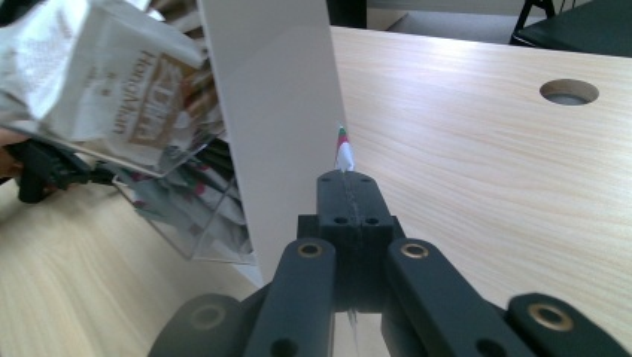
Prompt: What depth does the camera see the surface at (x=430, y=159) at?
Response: 31.0 cm

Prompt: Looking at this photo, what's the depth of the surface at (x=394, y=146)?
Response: 33.3 cm

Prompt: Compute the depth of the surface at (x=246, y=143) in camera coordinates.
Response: 18.3 cm

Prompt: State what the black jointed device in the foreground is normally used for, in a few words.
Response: gripping and picking up objects

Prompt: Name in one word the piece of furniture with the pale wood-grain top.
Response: table

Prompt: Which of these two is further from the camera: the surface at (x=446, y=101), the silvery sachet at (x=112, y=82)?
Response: the surface at (x=446, y=101)

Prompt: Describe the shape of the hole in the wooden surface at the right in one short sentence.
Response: The hole is round, looking oval from this angle.

